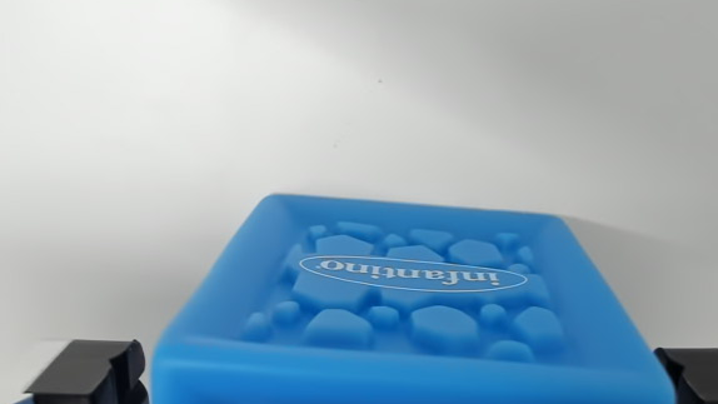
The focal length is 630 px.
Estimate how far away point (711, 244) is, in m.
0.12
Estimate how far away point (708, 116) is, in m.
0.11
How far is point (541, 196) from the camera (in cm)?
11.3
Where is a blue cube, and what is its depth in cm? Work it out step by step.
Location: (365, 345)
Opposite edges: (159, 343), (643, 343)
Apparent span = 643 - 159 = 484 px
Physical span ≈ 5.4 cm
Distance = focal length · physical span / apparent span = 630 · 5.4 / 484 = 7.0 cm
